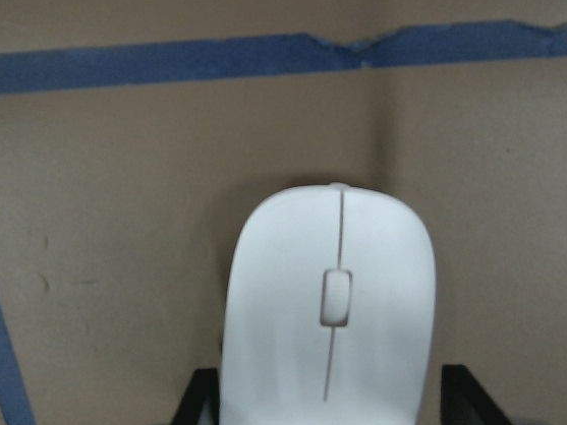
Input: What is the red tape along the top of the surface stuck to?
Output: The tape is blue, not red, and it is stuck to a brownish surface.
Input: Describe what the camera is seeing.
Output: A white computer mouse with a scroll wheel lies on a plain brownish surface, its lower end cut off by the edge of the photo. Strips of tape run along the top and down the left side. Two dark gripper tips show at the bottom, one on each side of the mouse.
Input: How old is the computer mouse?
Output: Can't tell from the photo.
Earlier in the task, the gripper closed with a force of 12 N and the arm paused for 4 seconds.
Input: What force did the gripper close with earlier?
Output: The gripper closed with a force of 12 N.
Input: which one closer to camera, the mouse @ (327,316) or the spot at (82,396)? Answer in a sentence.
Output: The mouse @ (327,316) is nearer.
